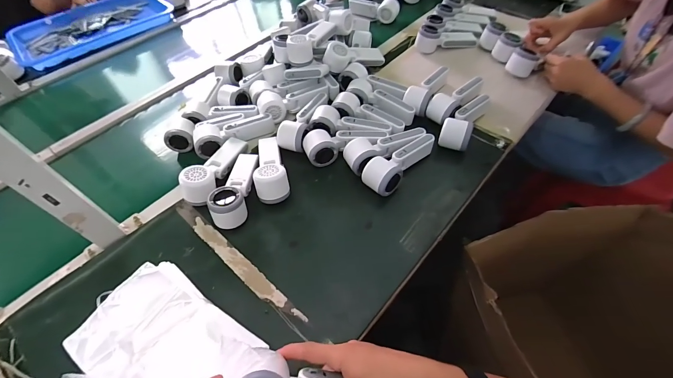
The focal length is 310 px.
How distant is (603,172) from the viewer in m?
0.76

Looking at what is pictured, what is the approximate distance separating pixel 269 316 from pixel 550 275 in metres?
0.95

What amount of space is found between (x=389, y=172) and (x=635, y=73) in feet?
1.99

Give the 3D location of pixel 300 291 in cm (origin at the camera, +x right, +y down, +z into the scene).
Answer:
(-5.5, 15.7, 47.5)

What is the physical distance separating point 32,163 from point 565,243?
1.13m

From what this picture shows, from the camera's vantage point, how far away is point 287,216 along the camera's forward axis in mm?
570

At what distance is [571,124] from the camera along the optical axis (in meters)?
0.81

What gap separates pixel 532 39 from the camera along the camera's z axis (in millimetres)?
750

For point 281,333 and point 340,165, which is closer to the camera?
point 281,333

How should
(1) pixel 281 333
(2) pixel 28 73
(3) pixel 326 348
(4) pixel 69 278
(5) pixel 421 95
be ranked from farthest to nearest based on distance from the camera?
(2) pixel 28 73 → (5) pixel 421 95 → (4) pixel 69 278 → (1) pixel 281 333 → (3) pixel 326 348

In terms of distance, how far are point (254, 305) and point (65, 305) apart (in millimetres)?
290

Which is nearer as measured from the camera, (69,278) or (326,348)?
(326,348)

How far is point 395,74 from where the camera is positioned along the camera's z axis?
817 millimetres

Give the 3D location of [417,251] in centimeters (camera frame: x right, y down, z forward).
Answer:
(13.1, 10.2, 50.5)

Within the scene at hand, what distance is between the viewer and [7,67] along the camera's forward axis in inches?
34.50

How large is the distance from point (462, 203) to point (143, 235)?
0.56 metres

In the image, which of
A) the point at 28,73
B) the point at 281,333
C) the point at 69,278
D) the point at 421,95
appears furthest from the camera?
the point at 28,73

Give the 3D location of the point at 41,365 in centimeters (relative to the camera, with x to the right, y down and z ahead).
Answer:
(-40.5, 24.2, 42.8)

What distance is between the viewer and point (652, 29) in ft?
2.06

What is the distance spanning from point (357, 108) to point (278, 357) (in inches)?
19.55

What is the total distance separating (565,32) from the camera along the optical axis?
0.72 meters

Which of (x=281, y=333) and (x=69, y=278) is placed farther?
(x=69, y=278)

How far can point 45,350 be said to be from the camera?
1.444 feet
